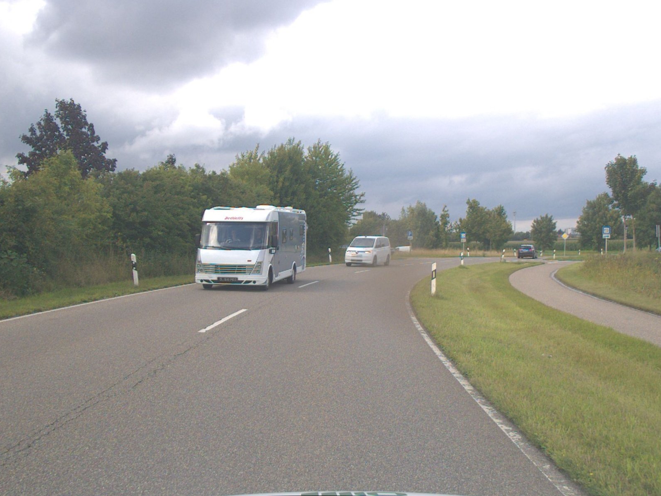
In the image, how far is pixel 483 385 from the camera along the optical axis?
24.1 ft

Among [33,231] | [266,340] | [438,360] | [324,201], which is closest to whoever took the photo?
[438,360]

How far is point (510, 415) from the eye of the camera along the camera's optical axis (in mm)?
6232

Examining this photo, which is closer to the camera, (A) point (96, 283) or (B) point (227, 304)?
(B) point (227, 304)

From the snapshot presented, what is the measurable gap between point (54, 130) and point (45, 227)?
63.2ft

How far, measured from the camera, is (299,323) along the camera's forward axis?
500 inches

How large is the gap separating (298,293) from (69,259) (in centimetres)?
683

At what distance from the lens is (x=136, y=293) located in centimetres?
1860

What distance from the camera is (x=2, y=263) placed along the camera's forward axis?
1667 cm

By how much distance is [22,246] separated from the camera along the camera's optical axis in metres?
18.2

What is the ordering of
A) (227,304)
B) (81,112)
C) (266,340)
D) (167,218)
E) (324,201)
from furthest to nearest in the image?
(324,201) → (81,112) → (167,218) → (227,304) → (266,340)

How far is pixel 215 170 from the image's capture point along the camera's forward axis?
37.7m

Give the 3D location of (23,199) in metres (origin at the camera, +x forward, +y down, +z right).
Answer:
(17.93, -1.24, -8.32)

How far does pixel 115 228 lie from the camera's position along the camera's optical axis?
2684cm

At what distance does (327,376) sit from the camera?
7.72m

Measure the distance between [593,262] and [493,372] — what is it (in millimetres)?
31416

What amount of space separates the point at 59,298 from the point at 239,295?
186 inches

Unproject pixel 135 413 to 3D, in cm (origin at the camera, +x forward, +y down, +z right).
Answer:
(585, 138, -172)

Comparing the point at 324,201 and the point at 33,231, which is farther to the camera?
the point at 324,201

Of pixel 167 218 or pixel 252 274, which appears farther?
pixel 167 218

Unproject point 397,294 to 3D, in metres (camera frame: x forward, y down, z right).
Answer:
(20.54, 1.37, 2.05)

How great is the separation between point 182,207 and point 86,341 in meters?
23.5

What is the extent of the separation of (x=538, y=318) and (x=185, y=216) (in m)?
20.6
